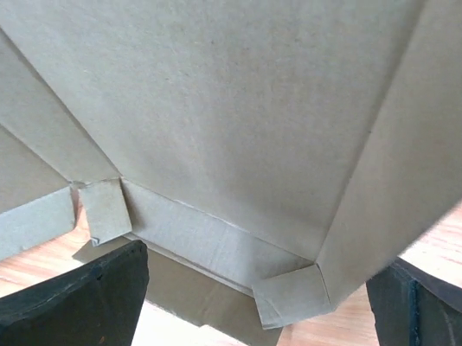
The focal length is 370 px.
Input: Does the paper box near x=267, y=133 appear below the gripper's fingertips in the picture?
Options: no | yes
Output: no
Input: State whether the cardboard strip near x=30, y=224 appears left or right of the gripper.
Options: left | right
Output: left
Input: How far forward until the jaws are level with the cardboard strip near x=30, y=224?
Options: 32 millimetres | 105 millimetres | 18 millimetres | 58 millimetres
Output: 58 millimetres
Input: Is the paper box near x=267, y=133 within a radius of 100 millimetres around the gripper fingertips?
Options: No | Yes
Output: Yes
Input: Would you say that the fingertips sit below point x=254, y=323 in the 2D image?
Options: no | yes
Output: no
